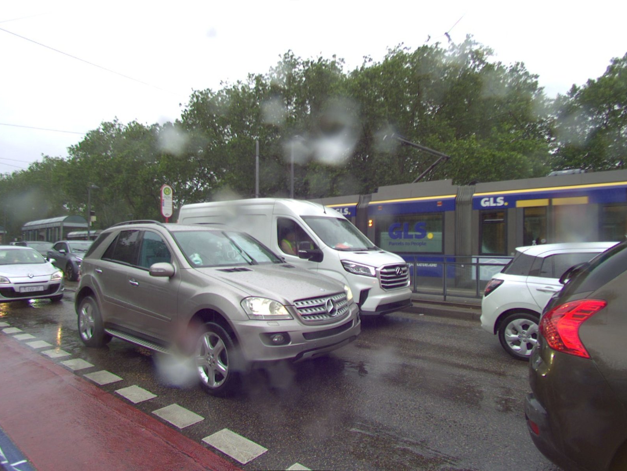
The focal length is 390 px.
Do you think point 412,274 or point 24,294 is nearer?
point 412,274

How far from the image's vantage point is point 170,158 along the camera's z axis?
43249 mm

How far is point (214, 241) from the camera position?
16.7ft

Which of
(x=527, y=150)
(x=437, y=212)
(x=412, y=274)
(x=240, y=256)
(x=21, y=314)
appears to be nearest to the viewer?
(x=240, y=256)

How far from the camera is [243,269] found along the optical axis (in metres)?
4.28

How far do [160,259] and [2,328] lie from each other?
270 inches

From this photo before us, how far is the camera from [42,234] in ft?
85.5

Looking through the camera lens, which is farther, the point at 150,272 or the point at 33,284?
the point at 33,284

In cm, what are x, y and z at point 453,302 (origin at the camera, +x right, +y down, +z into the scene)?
(300, 140, 859)

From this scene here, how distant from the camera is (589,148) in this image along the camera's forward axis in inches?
1655

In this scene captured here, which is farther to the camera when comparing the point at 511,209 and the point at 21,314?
the point at 511,209

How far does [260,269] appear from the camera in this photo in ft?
14.0

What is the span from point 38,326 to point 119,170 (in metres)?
49.5

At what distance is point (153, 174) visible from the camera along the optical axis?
4964cm

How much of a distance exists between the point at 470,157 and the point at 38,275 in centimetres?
2891

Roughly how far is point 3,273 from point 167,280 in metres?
7.16

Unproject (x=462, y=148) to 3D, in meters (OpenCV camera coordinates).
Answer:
(11.43, -6.52, 30.61)

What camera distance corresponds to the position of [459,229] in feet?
37.8

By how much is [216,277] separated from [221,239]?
1.25 m

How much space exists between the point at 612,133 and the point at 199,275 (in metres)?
51.5

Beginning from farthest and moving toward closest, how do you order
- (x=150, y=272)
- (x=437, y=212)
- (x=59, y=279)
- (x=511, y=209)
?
(x=437, y=212) > (x=511, y=209) > (x=59, y=279) > (x=150, y=272)

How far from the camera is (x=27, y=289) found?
8.87 meters

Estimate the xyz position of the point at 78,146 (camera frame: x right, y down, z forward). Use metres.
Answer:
(-44.59, -16.44, 72.37)
